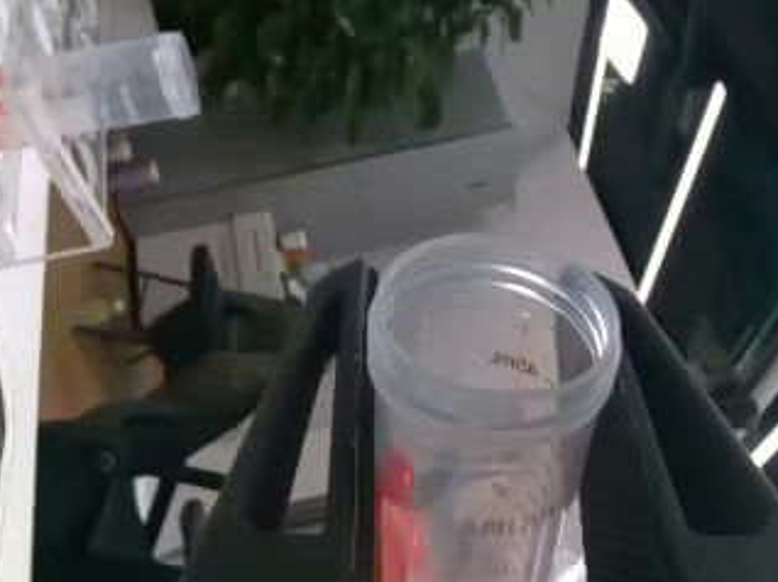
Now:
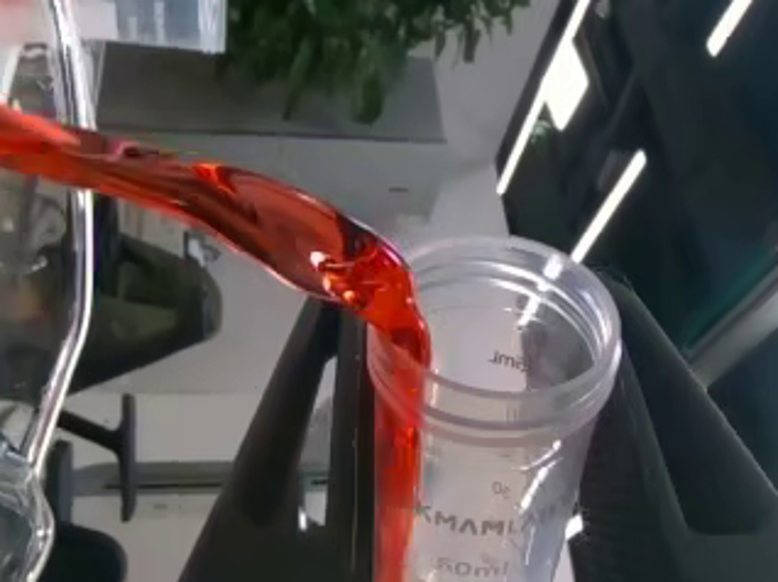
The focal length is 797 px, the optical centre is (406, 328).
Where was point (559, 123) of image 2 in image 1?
[627, 77]
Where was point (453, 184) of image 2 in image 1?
[530, 165]
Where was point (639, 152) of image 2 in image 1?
[717, 85]
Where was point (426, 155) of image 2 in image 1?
[496, 143]
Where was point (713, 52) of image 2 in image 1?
out of view
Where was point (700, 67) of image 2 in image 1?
out of view
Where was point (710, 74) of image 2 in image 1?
out of view
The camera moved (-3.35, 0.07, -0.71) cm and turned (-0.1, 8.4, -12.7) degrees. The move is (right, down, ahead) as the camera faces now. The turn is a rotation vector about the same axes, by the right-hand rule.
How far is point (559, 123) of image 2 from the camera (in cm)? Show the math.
In image 1: (627, 77)
Lens distortion: small
Corrected for the turn = (627, 77) rotated by (0.1, -8.4, 12.7) degrees = (554, 124)
Shift in x = 554 - 559 = -5 px, too small to triangulate
Depth by eye ≈ 535.5 cm
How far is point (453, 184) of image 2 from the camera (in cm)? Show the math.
In image 1: (530, 165)
Lens distortion: small
Corrected for the turn = (530, 165) rotated by (0.1, -8.4, 12.7) degrees = (445, 184)
Shift in x = 445 - 453 = -8 px, too small to triangulate
Depth by eye ≈ 447.2 cm
